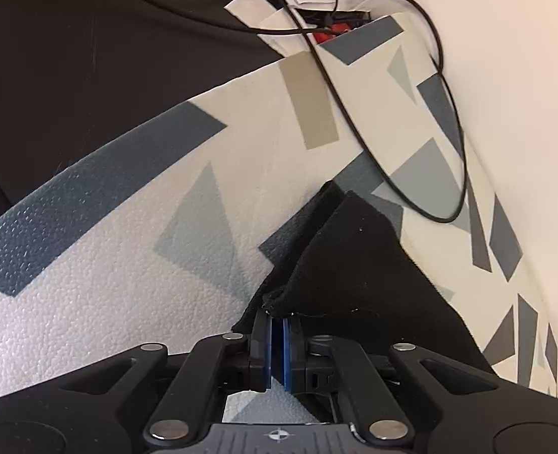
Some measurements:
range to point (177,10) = 0.198 meters.
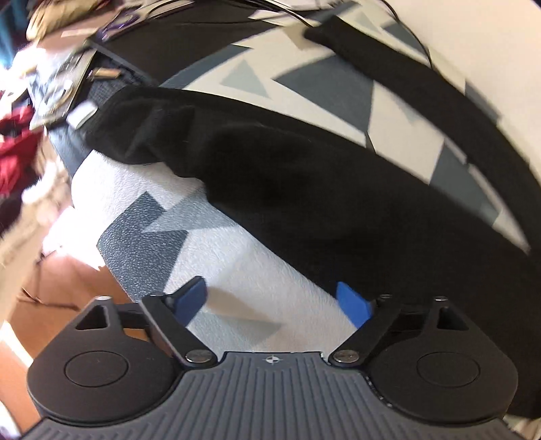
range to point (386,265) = 0.175 meters.
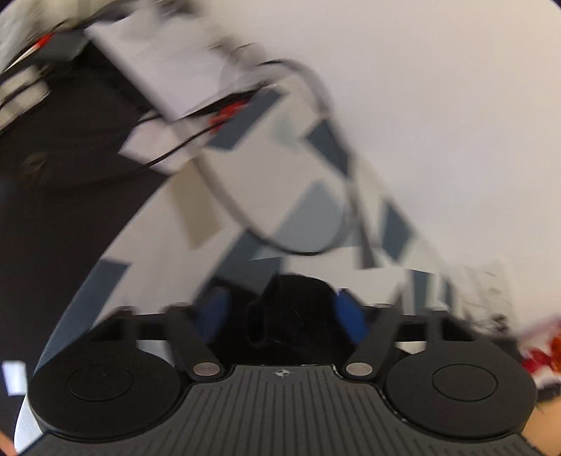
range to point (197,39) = 0.274 meters.
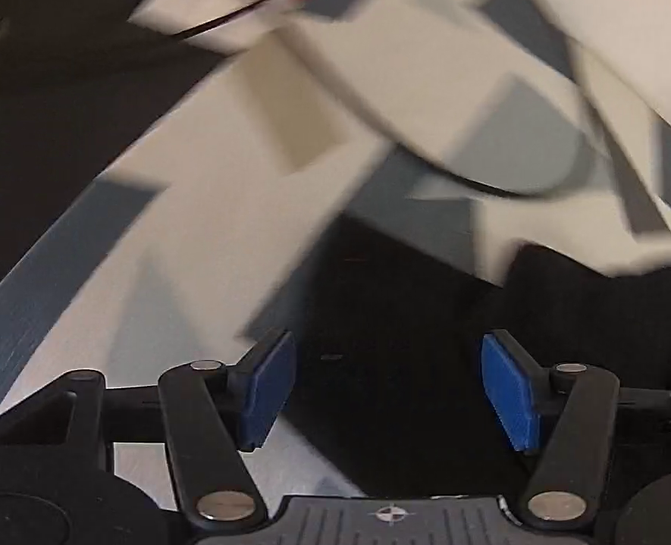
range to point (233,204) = 0.232 meters.
